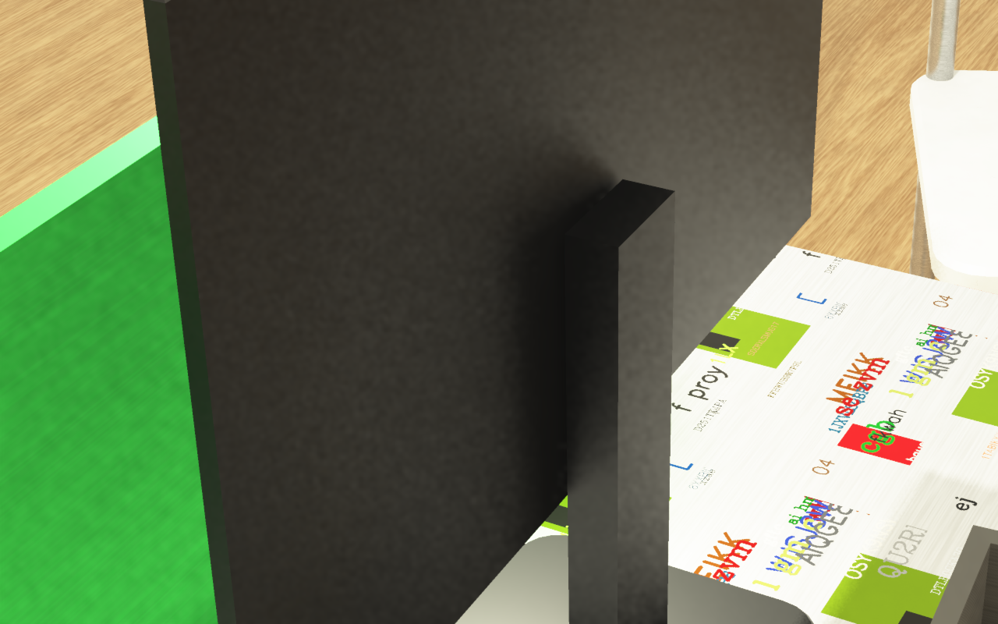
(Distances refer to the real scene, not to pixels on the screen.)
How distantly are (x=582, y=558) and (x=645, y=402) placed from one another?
8.1cm

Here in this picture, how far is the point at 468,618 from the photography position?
1.09 m

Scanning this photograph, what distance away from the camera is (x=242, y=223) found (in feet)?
2.19

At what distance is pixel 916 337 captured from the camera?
1335 millimetres

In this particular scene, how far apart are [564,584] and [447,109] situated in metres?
0.41

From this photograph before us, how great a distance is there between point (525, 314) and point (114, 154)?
214 mm

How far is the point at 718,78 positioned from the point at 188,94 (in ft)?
1.39

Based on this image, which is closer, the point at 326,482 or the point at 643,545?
the point at 326,482

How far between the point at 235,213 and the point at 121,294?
31.3 centimetres

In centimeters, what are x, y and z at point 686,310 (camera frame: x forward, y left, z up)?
(103.6, -9.1, 0.1)

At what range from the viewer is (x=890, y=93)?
3.22 m

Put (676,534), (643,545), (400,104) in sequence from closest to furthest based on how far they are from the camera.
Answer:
(400,104) < (643,545) < (676,534)

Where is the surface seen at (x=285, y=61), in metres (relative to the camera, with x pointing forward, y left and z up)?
(0.669, 0.067, 0.079)

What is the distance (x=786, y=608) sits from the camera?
3.594 ft

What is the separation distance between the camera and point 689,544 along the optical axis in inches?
45.64

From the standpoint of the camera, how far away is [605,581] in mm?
966

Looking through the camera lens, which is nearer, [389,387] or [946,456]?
[389,387]

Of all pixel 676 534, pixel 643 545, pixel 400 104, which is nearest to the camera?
pixel 400 104

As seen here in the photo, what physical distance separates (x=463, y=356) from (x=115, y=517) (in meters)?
0.25

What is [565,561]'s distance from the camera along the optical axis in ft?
3.72

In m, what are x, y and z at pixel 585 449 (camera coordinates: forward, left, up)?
(0.934, -0.038, -0.060)

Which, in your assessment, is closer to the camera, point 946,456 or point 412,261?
point 412,261

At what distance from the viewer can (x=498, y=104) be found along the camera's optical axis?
0.81 metres
